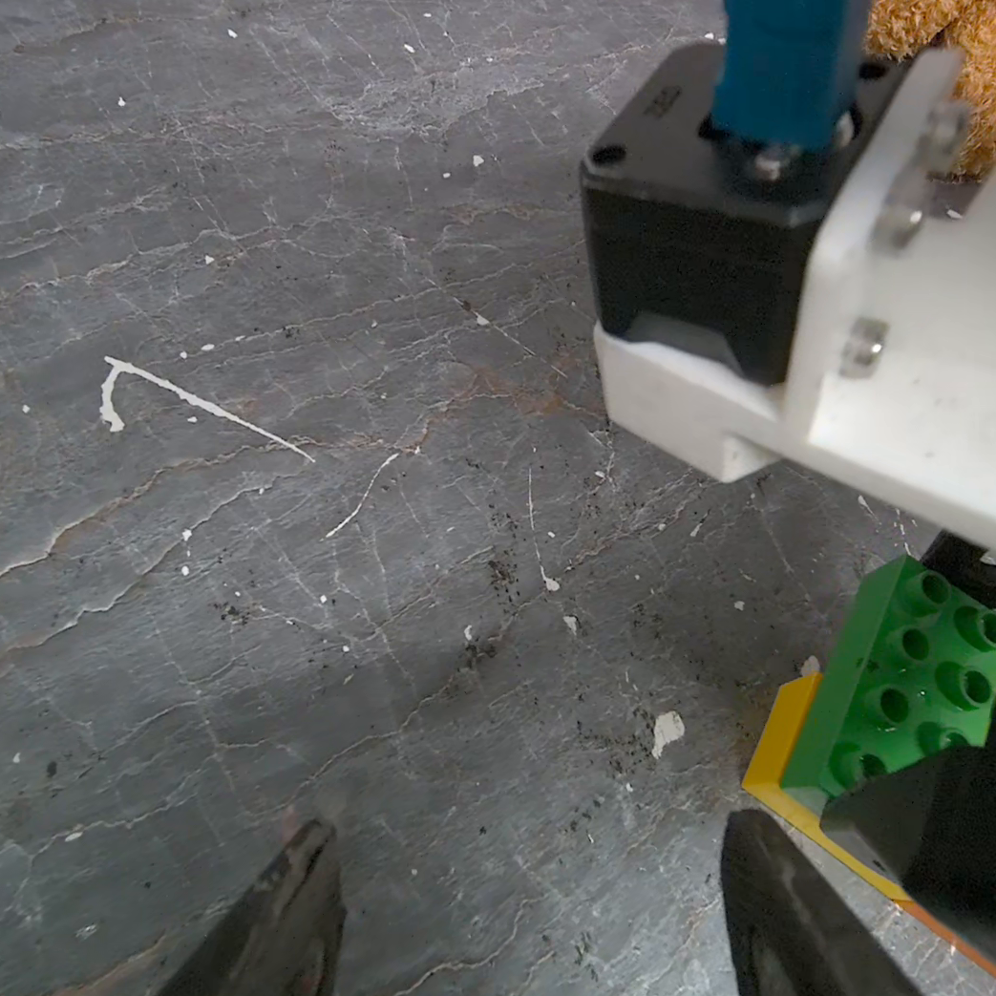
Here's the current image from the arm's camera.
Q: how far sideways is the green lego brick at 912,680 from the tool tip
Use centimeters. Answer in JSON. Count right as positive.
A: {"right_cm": 9.3}
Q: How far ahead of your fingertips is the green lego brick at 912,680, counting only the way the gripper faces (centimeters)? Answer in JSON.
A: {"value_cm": 6.1}
